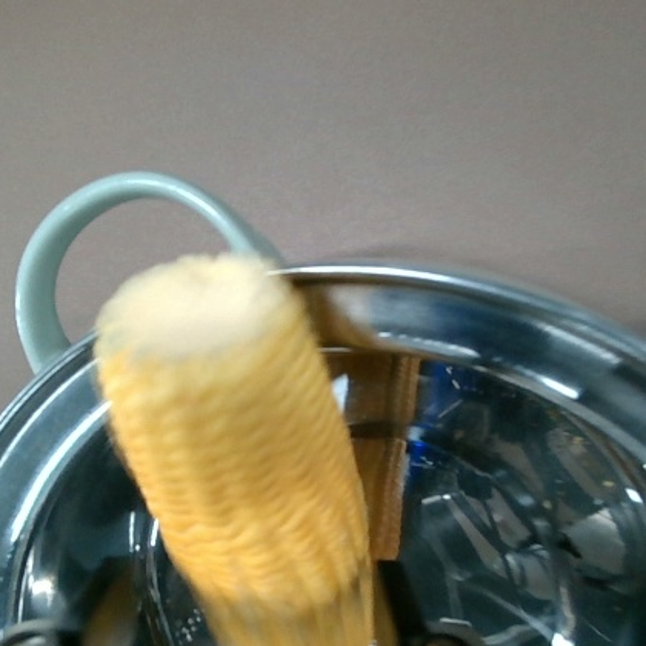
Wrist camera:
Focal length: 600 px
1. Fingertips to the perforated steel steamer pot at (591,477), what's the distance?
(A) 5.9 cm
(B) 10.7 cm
B
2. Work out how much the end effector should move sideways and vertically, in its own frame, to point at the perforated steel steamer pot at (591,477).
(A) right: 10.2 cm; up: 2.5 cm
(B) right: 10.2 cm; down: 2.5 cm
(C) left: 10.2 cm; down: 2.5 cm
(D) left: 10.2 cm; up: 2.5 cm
A
